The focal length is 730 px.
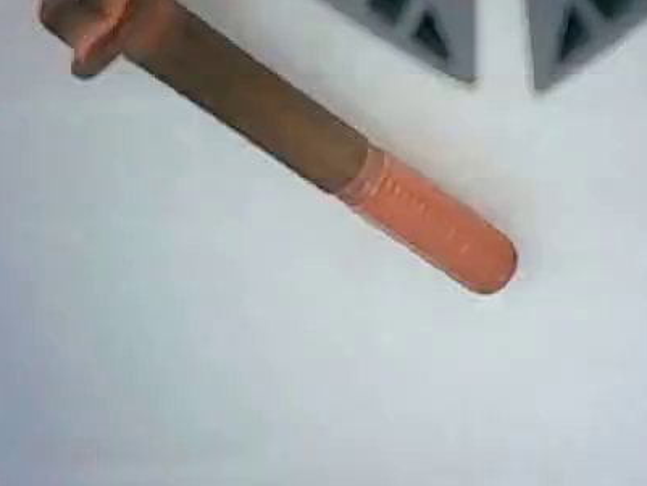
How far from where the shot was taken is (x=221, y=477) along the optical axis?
18.6 centimetres

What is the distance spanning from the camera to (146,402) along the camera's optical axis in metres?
0.185

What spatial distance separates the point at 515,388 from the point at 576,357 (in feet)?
0.057

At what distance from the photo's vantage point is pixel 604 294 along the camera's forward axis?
0.623 feet

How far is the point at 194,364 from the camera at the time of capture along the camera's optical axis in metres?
0.185

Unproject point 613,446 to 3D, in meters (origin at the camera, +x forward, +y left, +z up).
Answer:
(0.194, -0.074, -0.052)

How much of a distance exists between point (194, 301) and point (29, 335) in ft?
0.140

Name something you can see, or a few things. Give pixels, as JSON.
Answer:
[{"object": "copper bolt", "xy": [263, 102]}]

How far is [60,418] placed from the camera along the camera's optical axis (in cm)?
18.3

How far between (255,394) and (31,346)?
0.058 m

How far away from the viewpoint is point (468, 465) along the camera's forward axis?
190 millimetres

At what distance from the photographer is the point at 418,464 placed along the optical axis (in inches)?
7.40

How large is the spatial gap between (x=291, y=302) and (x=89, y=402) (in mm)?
58

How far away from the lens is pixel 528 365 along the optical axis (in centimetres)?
19.1

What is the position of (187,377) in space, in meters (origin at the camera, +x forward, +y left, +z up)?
(0.185, 0.035, -0.034)
